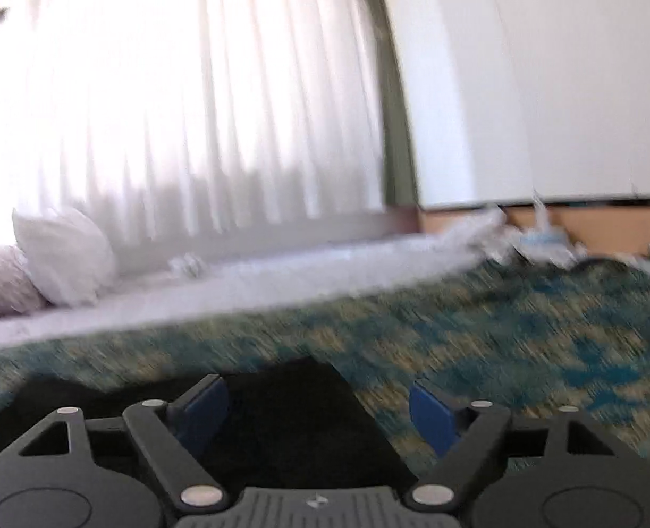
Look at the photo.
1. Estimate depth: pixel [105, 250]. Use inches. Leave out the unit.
54.7
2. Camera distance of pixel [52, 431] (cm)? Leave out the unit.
7.0
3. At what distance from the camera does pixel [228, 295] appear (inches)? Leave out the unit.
34.6
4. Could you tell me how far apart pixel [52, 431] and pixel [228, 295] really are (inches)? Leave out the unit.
32.4
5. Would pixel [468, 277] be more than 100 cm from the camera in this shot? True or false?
false
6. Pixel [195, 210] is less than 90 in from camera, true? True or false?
true
